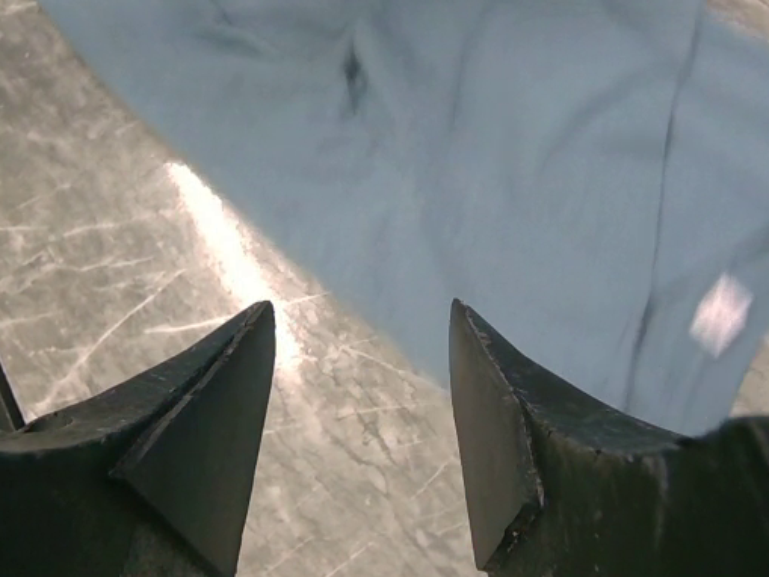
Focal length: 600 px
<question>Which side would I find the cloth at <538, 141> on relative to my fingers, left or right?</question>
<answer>Right, judging by the image.</answer>
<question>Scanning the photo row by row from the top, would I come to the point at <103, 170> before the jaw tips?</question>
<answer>Yes.</answer>
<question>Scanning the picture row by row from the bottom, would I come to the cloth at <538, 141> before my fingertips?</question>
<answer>No.</answer>
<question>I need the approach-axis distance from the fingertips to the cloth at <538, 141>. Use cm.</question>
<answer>Approximately 20 centimeters.</answer>
